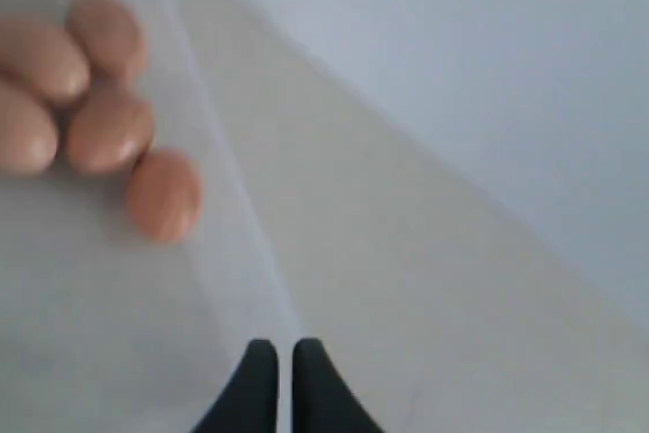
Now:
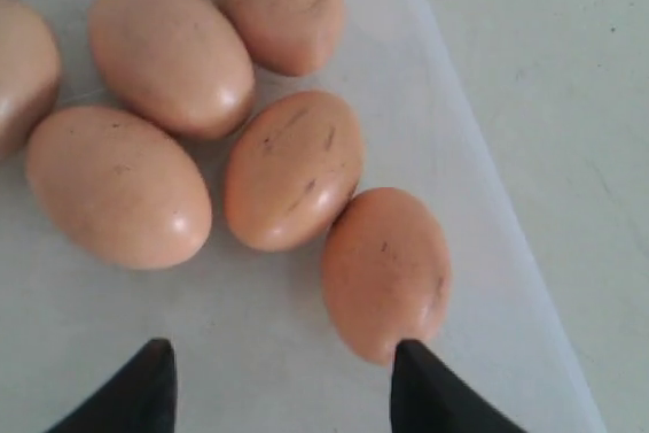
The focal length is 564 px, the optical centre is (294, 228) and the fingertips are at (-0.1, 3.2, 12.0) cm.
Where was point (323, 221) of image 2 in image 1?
[128, 158]
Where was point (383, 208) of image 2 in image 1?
[164, 156]
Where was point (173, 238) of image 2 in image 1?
[31, 155]
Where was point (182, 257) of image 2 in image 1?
[37, 167]
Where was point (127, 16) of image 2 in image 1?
[16, 34]
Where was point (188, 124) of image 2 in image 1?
[47, 95]
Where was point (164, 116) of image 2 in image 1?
[32, 88]
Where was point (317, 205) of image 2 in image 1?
[124, 148]
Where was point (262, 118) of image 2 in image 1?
[93, 101]
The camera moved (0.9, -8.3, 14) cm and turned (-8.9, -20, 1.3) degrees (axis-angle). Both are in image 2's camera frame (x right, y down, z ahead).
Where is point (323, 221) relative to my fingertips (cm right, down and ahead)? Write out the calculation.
Same point in image 1: (128, 158)
Lens distortion: small
Corrected for the turn = (128, 158) rotated by (8.9, 20, -1.3) degrees = (325, 72)
Shift in y = 72 - 221 = -149 px
Pixels from centre = 72 - 228 = -156 px
Depth = (focal length * move down - pixels from centre * move ahead) / shift = (564 * (-8.3) - (-156) * 14) / (-149) = (-4681.2 - (-2184)) / (-149) = -2497.2 / (-149) = 16.8 cm
Right of the camera = (x - centre x) * depth / focal length = (323 - 294) * 16.8 / 564 = 0.9 cm
Down from the camera = (y - centre y) * depth / focal length = (221 - 228) * 16.8 / 564 = -0.2 cm
Offset = (right, down, depth) - fingertips = (0.9, -0.2, 16.8) - (-0.1, 3.2, 12.0) = (1.0, -3.4, 4.8) cm
If I closed now, would that point be between the fingertips? no
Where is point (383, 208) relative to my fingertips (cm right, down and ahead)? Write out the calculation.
Same point in image 1: (164, 156)
Lens distortion: small
Corrected for the turn = (164, 156) rotated by (8.9, 20, -1.3) degrees = (360, 67)
Shift in y = 67 - 208 = -141 px
Pixels from centre = 67 - 228 = -161 px
Depth = (focal length * move down - pixels from centre * move ahead) / shift = (564 * (-8.3) - (-161) * 14) / (-141) = (-4681.2 - (-2254)) / (-141) = -2427.2 / (-141) = 17.2 cm
Right of the camera = (x - centre x) * depth / focal length = (383 - 294) * 17.2 / 564 = 2.7 cm
Down from the camera = (y - centre y) * depth / focal length = (208 - 228) * 17.2 / 564 = -0.6 cm
Offset = (right, down, depth) - fingertips = (2.7, -0.6, 17.2) - (-0.1, 3.2, 12.0) = (2.8, -3.8, 5.2) cm
If I closed now, would that point be between the fingertips? no
